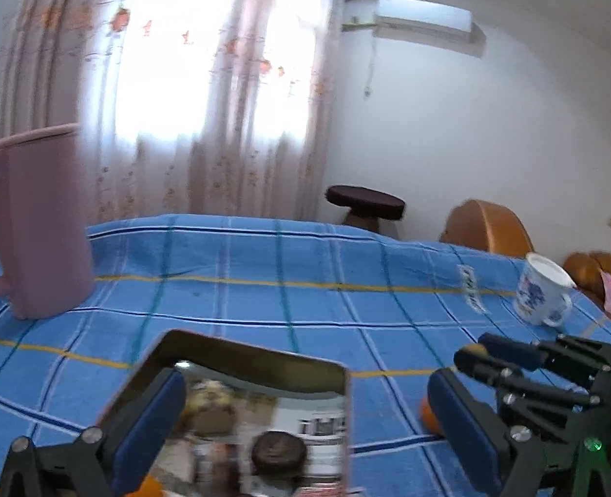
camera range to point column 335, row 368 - 20.5 cm.
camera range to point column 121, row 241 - 37.7 cm.
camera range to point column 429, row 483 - 15.1 cm.
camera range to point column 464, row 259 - 46.3 cm.
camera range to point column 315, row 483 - 14.7 cm.
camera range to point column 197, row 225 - 40.8 cm.
